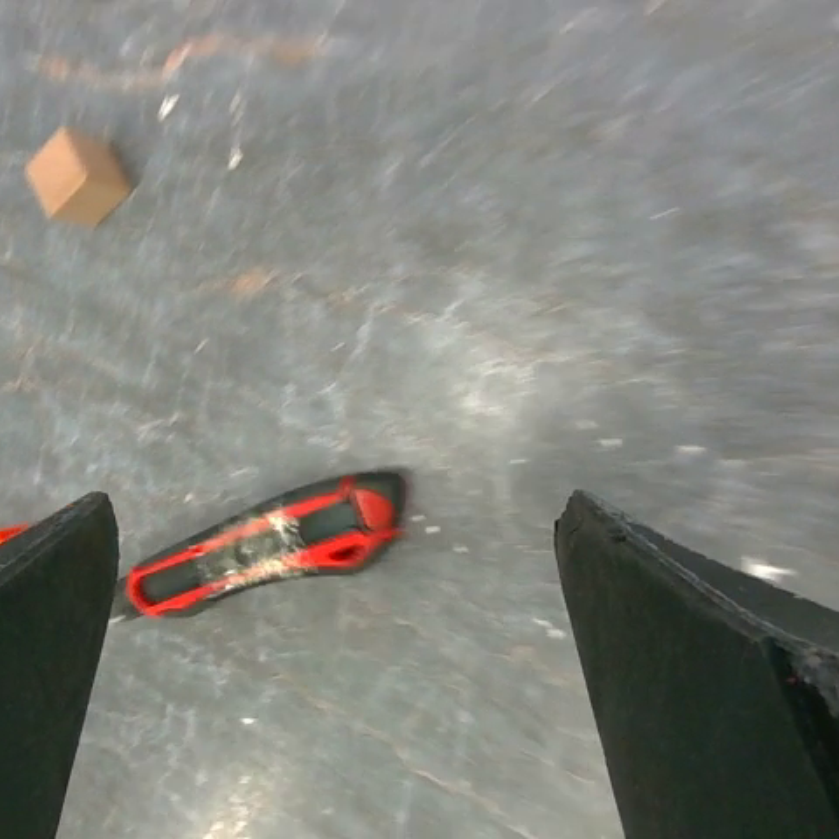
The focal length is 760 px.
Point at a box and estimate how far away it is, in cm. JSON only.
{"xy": [74, 173], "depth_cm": 34.3}
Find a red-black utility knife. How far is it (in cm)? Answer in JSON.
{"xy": [315, 532], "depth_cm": 30.8}
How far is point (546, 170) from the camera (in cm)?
27.9
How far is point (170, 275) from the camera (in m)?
0.358
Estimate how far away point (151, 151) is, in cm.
35.9
